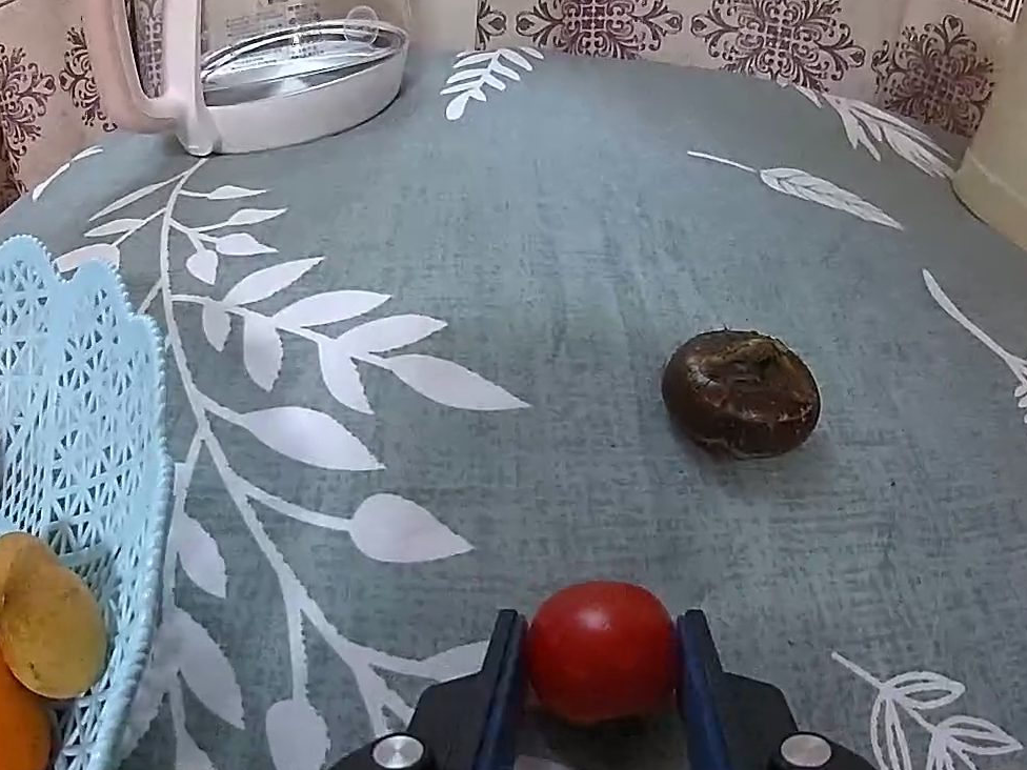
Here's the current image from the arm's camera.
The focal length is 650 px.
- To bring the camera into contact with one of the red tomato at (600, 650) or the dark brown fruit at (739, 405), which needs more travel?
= the dark brown fruit
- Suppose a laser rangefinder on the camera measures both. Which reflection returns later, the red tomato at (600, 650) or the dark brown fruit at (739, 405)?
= the dark brown fruit
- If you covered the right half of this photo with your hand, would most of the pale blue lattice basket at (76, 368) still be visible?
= yes
